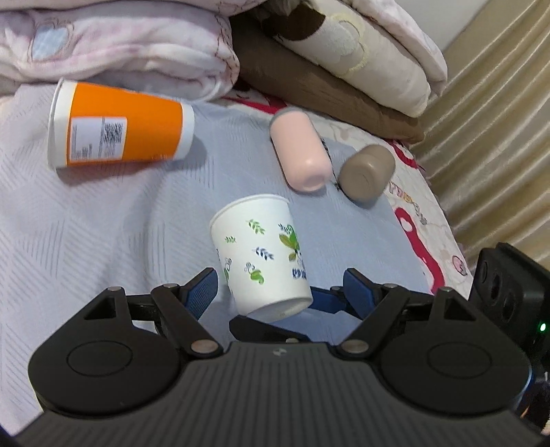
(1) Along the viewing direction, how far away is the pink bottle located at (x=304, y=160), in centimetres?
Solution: 30.0cm
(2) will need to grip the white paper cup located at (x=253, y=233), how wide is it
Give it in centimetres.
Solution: 5.2cm
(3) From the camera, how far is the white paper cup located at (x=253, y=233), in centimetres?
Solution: 16.3cm
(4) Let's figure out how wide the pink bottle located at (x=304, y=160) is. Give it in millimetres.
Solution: 59mm
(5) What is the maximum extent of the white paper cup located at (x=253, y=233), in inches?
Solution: 3.5in
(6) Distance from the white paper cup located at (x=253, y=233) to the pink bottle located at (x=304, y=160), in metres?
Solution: 0.164m
